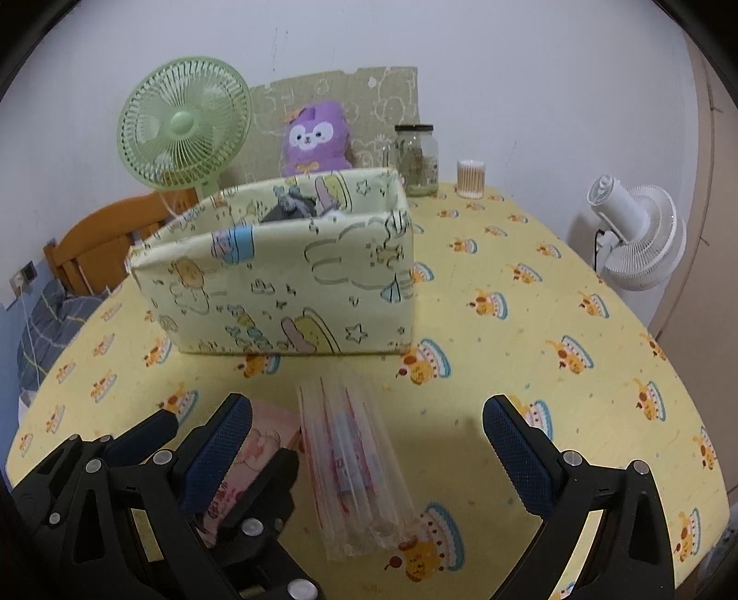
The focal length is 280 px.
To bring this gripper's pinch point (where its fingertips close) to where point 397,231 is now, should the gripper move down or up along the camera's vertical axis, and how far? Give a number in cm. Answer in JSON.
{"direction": "up", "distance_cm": 7.9}

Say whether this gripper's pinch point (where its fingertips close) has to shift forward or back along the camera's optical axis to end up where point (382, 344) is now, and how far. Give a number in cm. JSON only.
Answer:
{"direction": "forward", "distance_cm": 5.5}

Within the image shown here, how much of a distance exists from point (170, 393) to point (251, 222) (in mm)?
195

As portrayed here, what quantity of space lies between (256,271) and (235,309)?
36 mm

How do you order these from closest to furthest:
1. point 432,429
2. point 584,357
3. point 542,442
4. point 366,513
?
point 542,442 < point 366,513 < point 432,429 < point 584,357

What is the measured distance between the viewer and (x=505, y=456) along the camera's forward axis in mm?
85

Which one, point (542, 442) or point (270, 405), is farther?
point (270, 405)

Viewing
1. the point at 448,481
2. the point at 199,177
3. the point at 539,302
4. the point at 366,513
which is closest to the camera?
the point at 366,513

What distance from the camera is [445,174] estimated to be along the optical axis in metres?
0.57

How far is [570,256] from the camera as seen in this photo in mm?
292

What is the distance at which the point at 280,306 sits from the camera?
0.554 ft

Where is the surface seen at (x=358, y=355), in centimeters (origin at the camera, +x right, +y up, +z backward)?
(-0.6, -2.7, -19.6)

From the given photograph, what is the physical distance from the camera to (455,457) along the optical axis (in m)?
0.13

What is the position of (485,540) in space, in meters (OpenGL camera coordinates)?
(0.055, -0.105, -0.093)

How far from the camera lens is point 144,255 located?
5.60 inches

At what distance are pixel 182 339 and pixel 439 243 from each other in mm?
290

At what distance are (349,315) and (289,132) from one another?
0.50 meters

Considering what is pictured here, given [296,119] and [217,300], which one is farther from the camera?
[296,119]

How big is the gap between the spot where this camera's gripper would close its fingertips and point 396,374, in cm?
5.5

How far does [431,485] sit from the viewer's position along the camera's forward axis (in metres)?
0.12

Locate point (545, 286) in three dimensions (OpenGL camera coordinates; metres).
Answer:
(0.179, 0.029, -0.244)

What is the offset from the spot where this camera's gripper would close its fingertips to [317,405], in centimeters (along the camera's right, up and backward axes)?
(-2.8, -1.2, -1.9)

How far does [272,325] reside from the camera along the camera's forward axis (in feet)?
0.58

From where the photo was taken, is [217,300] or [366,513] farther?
[217,300]

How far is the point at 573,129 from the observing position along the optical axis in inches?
17.77

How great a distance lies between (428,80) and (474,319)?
54.9 centimetres

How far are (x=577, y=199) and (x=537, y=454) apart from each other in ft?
2.64
